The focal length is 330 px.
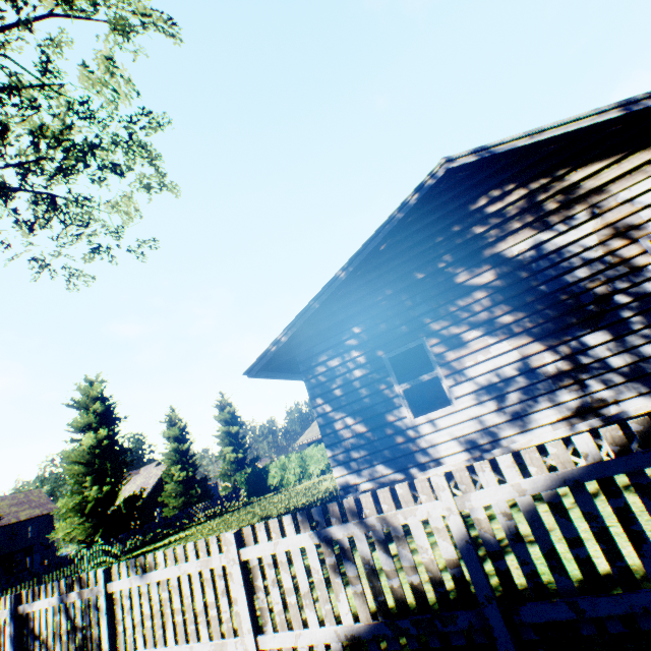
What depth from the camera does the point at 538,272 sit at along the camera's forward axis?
627 centimetres

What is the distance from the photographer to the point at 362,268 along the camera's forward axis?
7980mm

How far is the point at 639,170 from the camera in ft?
19.2

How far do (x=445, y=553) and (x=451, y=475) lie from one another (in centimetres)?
404

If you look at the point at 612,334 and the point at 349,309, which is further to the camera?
the point at 349,309

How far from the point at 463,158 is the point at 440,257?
6.78ft

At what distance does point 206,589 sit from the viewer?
3803 mm

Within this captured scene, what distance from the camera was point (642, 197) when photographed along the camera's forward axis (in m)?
5.76

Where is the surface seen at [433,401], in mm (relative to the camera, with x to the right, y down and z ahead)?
(5351, 3743, 16078)

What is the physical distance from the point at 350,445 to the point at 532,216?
610 centimetres

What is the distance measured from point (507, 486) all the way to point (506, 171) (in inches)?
262

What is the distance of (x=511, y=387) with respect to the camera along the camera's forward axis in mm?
6141

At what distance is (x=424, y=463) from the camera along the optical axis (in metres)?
6.58

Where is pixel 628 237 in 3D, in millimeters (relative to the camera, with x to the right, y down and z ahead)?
(5342, -1553, 5746)

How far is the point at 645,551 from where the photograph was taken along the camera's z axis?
2242 mm

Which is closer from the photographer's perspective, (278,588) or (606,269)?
(278,588)

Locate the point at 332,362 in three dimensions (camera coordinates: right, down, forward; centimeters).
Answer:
(16, 90, 790)

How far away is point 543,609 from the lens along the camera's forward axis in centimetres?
240

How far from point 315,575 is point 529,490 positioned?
2.19 metres

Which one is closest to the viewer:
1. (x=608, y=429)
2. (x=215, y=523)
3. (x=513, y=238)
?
(x=608, y=429)

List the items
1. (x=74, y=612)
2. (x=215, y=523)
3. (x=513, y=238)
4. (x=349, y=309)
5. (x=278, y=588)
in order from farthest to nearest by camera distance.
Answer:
(x=215, y=523), (x=349, y=309), (x=513, y=238), (x=74, y=612), (x=278, y=588)

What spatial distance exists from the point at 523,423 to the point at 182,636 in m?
6.01

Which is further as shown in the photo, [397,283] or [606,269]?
[397,283]
